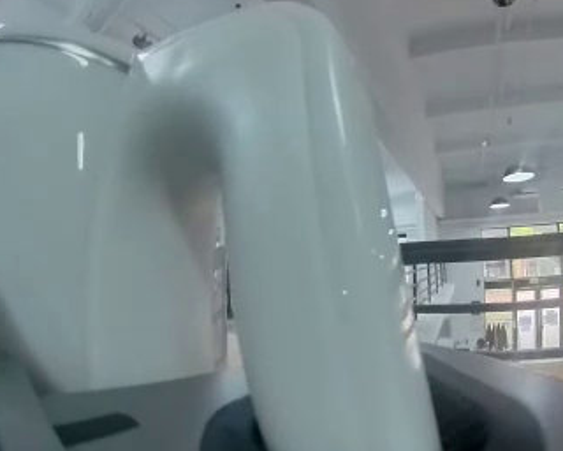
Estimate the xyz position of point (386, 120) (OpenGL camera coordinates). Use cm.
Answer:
(87.6, 94.0, -210.1)

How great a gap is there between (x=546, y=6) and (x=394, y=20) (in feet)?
6.258

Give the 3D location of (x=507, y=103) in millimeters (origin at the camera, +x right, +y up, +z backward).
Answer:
(3593, 2105, -3007)

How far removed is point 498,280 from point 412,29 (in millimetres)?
5799

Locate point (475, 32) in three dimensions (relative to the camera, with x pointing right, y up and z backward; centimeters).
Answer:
(222.9, 250.7, -220.7)

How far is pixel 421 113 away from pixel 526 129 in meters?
2.355

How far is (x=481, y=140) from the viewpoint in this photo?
166.15 inches

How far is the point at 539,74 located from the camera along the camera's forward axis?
7.581 ft

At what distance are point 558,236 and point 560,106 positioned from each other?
466.1 centimetres

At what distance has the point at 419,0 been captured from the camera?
2086mm

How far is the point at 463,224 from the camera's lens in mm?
5443

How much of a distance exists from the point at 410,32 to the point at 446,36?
49.1 cm

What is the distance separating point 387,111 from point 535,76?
3.110m

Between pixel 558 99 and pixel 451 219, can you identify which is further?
pixel 451 219

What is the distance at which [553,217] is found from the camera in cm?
390.5

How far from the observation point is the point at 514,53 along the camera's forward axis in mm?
2195

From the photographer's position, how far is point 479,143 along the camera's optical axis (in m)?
4.300

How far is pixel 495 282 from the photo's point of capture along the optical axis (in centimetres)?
485.3

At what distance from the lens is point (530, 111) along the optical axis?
9.682 ft
